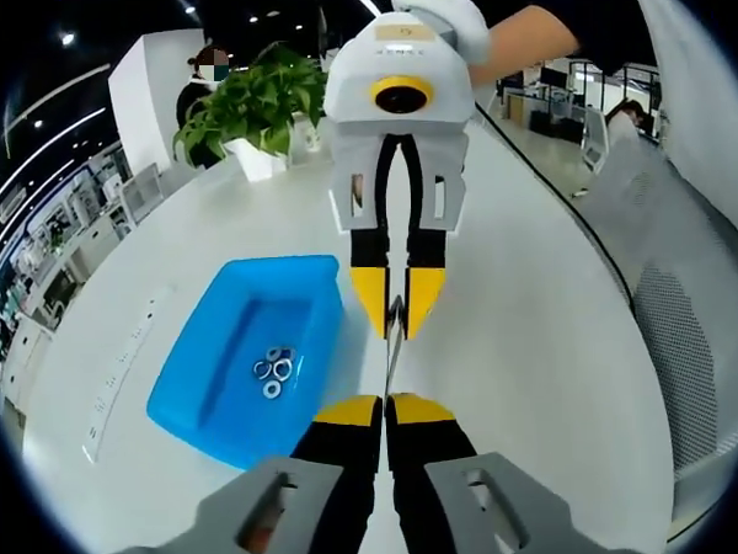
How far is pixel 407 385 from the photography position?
171mm

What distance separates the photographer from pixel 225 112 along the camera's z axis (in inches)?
15.98

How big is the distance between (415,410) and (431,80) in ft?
0.44

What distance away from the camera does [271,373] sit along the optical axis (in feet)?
0.62

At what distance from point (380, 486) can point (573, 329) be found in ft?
0.65

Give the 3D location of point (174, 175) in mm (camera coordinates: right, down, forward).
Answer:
(-2142, -1100, 2082)

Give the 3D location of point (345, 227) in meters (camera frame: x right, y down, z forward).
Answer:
(-0.014, -0.029, 0.148)

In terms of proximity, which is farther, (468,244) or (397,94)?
(468,244)

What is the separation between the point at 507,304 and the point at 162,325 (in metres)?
0.39

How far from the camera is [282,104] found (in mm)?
441

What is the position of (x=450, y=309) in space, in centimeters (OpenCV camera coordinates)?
(7.1, 2.8, 21.6)

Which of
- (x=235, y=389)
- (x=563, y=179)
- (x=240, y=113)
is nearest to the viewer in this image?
(x=235, y=389)

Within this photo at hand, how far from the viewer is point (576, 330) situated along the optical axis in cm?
17.1

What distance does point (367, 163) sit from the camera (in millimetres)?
142

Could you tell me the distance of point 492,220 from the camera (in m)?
0.31

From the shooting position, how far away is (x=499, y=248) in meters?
0.27

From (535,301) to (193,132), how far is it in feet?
2.16

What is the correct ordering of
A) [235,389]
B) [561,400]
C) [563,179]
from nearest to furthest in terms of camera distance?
[561,400]
[235,389]
[563,179]

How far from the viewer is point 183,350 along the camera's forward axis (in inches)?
6.52

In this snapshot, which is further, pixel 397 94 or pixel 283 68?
pixel 283 68

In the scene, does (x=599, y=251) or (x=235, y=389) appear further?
(x=599, y=251)

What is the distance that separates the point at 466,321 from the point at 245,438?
0.653 ft

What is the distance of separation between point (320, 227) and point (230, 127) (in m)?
0.33
